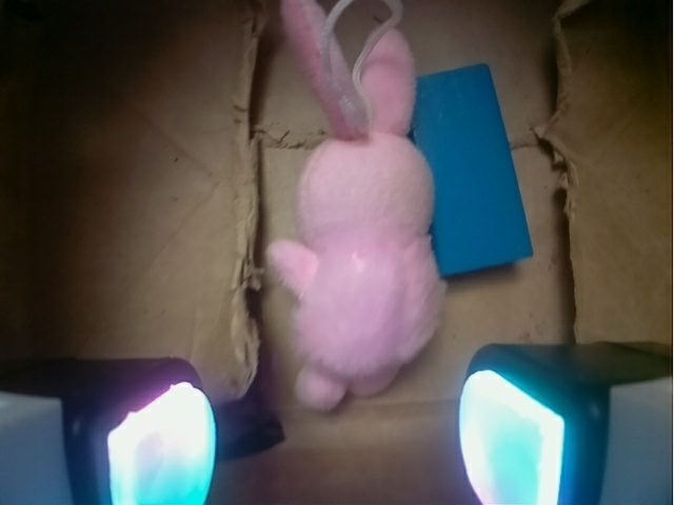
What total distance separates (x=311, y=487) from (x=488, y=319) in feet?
0.247

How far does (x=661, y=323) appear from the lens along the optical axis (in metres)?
0.104

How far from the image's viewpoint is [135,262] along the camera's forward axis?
4.42 inches

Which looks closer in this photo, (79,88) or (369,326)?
(369,326)

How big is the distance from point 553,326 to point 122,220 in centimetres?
14.6

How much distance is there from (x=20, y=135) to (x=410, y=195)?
0.461 ft

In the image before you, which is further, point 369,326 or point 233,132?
point 233,132

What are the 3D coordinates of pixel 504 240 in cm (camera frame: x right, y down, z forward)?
(5.4, -0.5, 10.0)

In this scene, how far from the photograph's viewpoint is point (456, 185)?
102mm

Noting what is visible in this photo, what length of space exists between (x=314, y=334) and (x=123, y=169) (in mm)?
87

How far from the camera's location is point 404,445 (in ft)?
0.338

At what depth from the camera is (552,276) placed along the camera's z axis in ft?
0.361

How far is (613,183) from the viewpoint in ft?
0.366

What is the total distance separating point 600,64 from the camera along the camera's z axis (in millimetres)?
110

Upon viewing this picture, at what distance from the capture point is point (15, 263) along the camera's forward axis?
0.367 ft

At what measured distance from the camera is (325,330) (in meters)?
0.087

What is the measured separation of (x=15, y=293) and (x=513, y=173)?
16.7 centimetres

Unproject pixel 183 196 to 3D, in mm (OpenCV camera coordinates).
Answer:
(-46, -20, 115)

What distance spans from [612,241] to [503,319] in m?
0.046

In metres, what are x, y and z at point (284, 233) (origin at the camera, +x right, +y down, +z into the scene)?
(-0.011, -0.008, 0.113)
